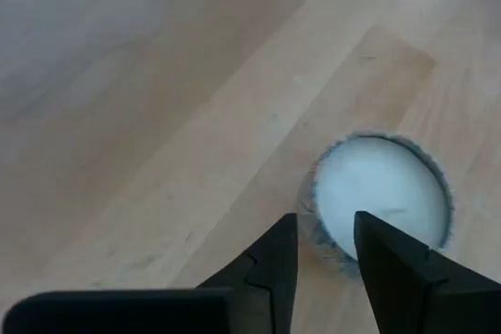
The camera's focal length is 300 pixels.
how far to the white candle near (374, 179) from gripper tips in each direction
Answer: 2 cm to the right, 1 cm up and 2 cm forward in the gripper frame.
